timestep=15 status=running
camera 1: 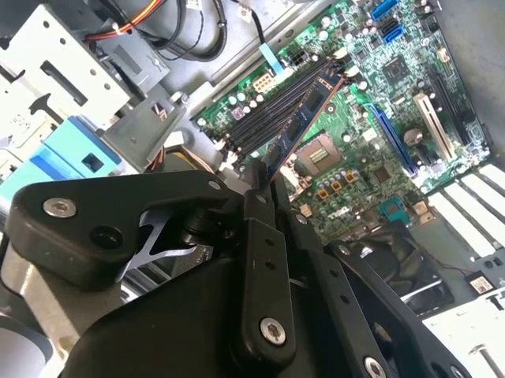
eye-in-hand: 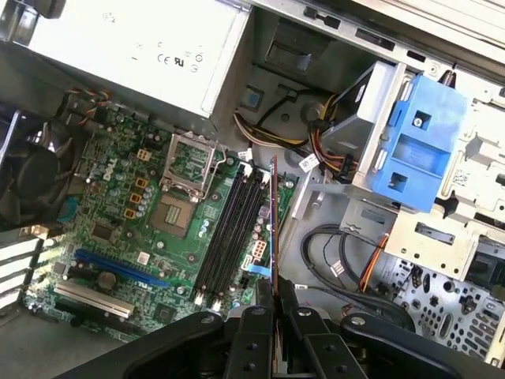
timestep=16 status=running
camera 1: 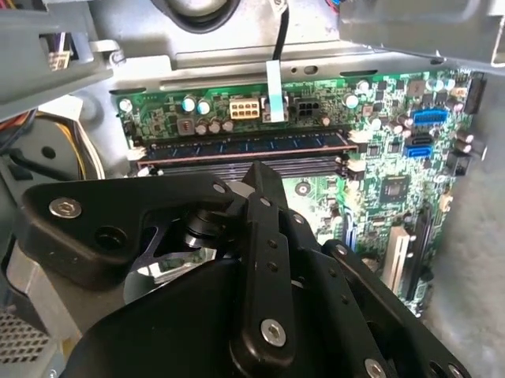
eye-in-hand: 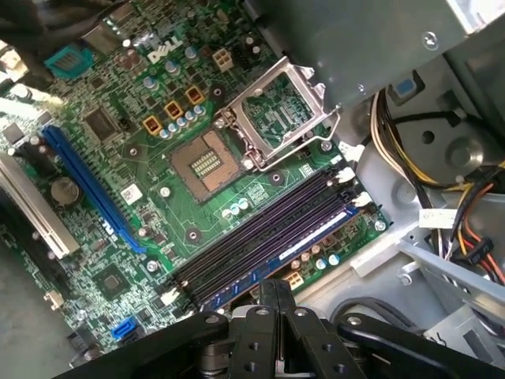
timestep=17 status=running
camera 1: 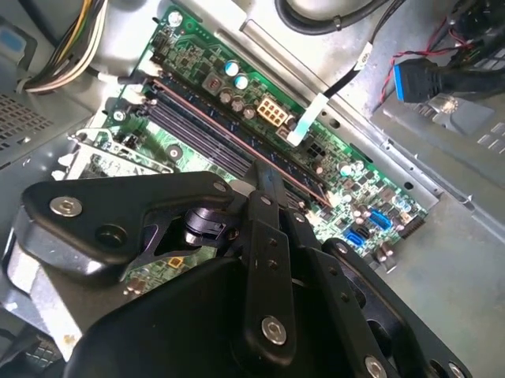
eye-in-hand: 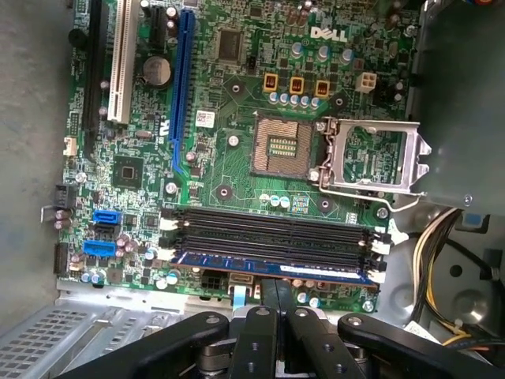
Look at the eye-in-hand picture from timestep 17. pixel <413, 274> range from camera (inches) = 9.6
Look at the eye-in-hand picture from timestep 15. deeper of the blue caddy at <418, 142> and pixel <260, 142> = pixel <260, 142>
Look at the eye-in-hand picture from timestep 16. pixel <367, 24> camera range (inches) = 4.8
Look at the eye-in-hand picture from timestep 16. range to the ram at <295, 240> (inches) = 8.8
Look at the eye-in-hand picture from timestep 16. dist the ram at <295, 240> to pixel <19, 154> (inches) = 8.0
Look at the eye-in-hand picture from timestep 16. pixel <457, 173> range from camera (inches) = 9.5
